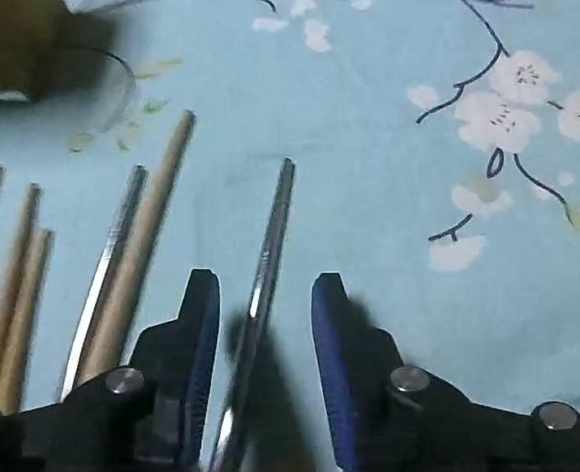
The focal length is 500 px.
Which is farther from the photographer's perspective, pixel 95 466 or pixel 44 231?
pixel 44 231

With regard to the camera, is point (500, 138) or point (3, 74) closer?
point (500, 138)

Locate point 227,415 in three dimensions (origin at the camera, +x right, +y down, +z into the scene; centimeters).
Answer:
(-1.6, 4.9, 12.9)

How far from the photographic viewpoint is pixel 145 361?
90 mm

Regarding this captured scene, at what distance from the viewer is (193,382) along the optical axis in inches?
3.43

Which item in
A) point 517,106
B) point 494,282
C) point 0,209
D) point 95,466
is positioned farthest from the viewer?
point 0,209

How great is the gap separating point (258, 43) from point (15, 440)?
0.162m

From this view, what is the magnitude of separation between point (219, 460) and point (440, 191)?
9.9cm

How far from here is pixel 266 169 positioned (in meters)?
0.159

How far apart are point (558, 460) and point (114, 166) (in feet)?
0.528

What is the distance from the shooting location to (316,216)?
149 millimetres

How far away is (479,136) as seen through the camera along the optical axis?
5.87 inches

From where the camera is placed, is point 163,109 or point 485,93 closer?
point 485,93

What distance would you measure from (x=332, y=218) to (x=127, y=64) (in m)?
0.113

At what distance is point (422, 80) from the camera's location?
162mm

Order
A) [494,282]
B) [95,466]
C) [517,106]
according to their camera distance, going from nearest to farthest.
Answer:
1. [95,466]
2. [494,282]
3. [517,106]

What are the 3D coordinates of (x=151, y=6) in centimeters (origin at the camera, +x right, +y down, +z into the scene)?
(-6.4, -10.5, 20.7)

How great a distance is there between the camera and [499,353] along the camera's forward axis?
0.122m

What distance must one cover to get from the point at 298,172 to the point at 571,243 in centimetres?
8.7

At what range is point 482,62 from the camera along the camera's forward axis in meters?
0.161

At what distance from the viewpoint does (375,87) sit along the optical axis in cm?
16.4

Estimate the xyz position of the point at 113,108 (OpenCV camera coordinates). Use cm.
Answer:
(-7.0, -4.9, 18.3)

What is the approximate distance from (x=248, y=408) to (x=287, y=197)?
6.4 centimetres
